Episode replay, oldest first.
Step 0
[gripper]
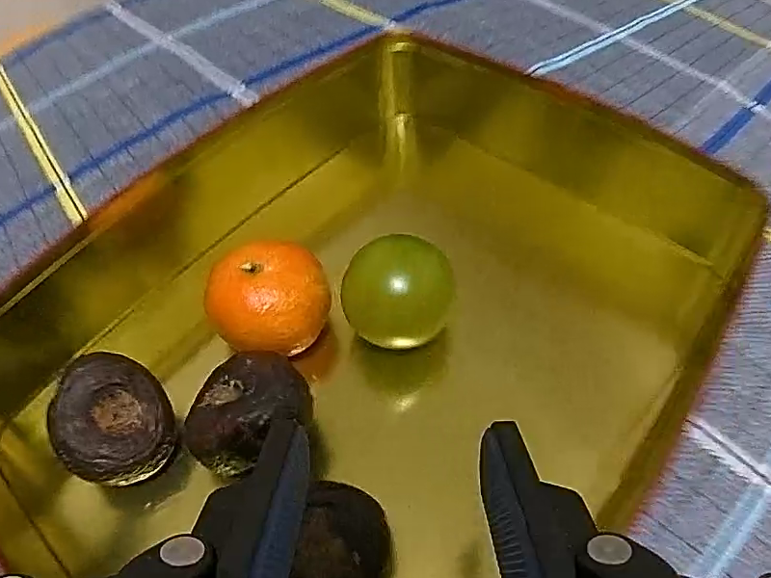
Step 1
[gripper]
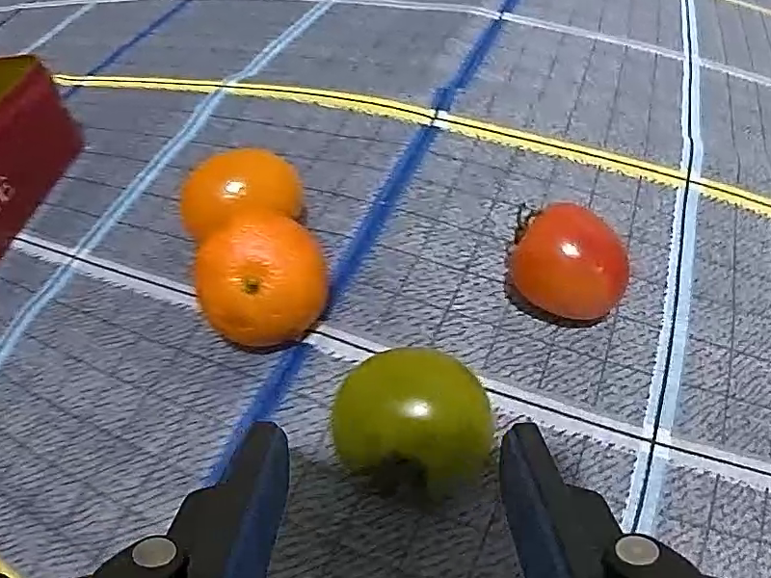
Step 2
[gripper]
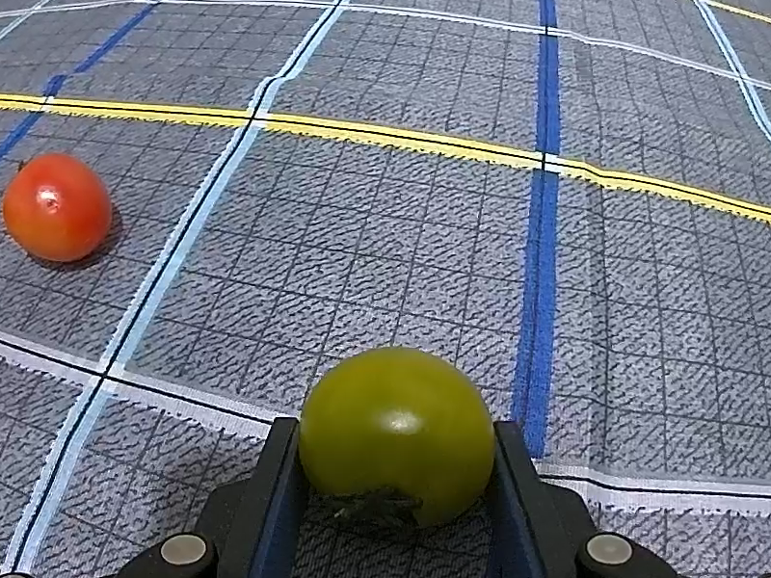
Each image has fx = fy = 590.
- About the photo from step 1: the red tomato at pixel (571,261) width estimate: 34 mm
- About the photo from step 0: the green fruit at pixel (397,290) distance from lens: 178 mm
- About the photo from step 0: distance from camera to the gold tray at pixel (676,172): 198 mm
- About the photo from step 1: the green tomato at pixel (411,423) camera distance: 121 mm
